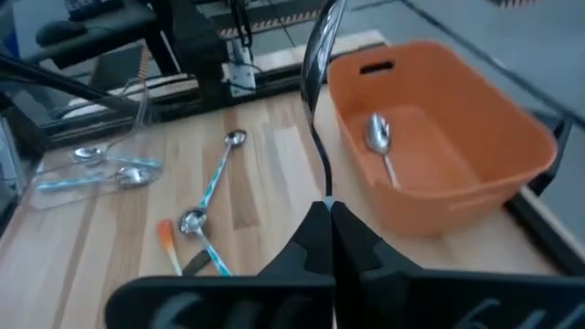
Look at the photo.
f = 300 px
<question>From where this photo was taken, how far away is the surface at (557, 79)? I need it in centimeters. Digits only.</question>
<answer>180.0</answer>
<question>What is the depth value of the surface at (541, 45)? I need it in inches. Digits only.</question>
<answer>80.9</answer>
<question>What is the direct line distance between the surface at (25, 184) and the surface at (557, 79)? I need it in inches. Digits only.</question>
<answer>99.0</answer>
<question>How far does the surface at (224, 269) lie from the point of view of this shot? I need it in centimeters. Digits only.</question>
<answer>37.5</answer>
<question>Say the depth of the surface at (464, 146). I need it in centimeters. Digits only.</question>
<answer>42.4</answer>
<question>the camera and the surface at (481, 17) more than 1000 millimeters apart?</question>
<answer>Yep.</answer>
